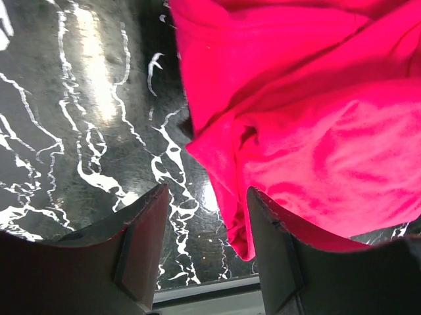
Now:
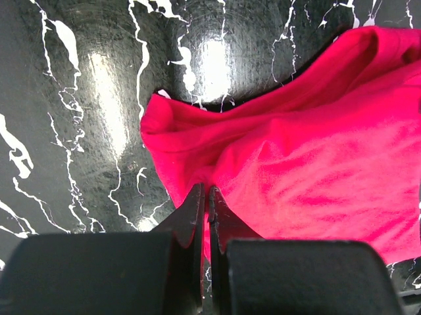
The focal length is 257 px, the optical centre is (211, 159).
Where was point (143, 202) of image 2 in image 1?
[155, 105]
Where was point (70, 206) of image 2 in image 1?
[62, 102]
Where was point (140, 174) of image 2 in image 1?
[154, 63]
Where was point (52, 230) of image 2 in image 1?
[38, 136]
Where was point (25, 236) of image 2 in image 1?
[3, 141]
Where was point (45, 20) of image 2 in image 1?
out of view
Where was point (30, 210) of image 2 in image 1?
[9, 103]
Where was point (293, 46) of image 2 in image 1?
out of view
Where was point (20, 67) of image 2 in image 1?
out of view
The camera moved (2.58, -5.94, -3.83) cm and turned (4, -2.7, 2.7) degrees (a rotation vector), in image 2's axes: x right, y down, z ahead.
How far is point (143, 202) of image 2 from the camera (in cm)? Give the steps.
In image 1: (155, 105)
Lens distortion: small
Without the rotation = (155, 105) rotated by (-4, 2.7, -2.7) degrees = (166, 126)
Parallax in y = 126 − 202 = -76 px
Pixels from centre = 126 − 159 = -33 px
Depth = (focal length × move down − pixels from centre × move ahead) / parallax = (257 × (-5.94) − (-33) × (-3.83)) / (-76) = (-1526.58 − 126.39) / (-76) = -1652.97 / (-76) = 21.7 cm
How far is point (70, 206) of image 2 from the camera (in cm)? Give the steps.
In image 1: (62, 102)
Lens distortion: small
Without the rotation = (62, 102) rotated by (-4, 2.7, -2.7) degrees = (77, 128)
Parallax in y = 128 − 206 = -78 px
Pixels from centre = 128 − 159 = -31 px
Depth = (focal length × move down − pixels from centre × move ahead) / parallax = (257 × (-5.94) − (-31) × (-3.83)) / (-78) = (-1526.58 − 118.73) / (-78) = -1645.31 / (-78) = 21.1 cm
